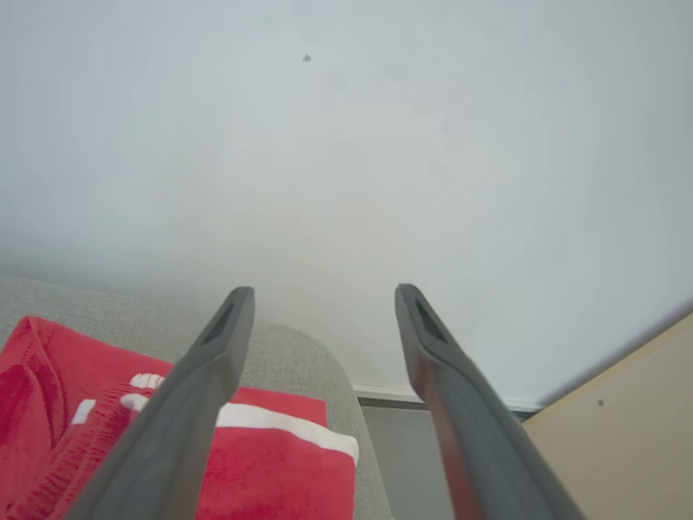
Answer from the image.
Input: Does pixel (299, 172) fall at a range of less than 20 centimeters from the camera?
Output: No
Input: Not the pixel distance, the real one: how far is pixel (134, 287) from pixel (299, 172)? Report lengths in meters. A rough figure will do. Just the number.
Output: 0.24
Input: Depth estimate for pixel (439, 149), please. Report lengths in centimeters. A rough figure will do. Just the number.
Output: 39
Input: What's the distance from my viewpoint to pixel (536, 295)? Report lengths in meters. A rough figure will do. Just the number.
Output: 0.56
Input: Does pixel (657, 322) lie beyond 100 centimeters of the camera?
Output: No
